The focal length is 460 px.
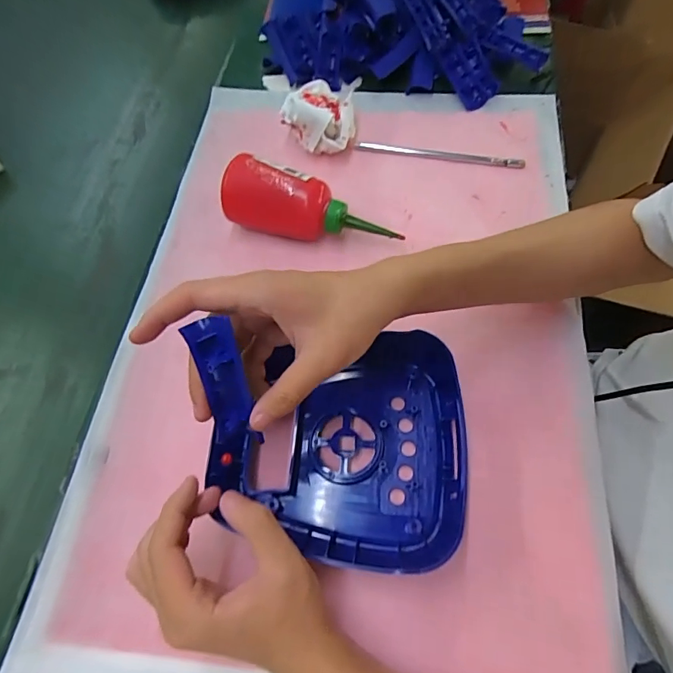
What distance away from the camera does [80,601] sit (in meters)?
0.321

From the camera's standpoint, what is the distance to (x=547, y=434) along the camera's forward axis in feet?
1.193

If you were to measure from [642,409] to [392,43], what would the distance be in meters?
0.477

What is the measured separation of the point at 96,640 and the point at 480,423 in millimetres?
314

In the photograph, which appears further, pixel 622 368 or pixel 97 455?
pixel 622 368

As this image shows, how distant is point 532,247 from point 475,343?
0.095 metres

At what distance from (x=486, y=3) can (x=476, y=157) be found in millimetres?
245

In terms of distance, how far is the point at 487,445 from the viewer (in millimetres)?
360

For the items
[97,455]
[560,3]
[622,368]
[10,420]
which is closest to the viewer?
[97,455]

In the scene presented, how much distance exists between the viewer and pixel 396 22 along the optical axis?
0.529 meters

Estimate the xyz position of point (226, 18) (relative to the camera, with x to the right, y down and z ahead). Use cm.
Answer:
(-15.5, -45.0, 65.1)

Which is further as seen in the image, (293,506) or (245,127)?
(245,127)

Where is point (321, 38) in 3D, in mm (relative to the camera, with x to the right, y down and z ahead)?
(-17, -356, 548)

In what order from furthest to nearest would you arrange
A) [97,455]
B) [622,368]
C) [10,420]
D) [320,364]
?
1. [622,368]
2. [10,420]
3. [97,455]
4. [320,364]

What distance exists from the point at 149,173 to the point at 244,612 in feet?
1.585

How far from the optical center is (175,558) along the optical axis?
0.801ft

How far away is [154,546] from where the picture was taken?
0.248 metres

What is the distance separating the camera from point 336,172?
0.483 m

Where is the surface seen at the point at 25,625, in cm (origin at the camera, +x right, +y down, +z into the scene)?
(-21.2, 19.8, 31.4)

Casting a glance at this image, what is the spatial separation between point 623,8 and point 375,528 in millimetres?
1152

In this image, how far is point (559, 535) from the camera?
32.3 centimetres

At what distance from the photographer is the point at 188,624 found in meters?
0.231

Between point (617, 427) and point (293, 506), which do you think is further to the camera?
point (617, 427)
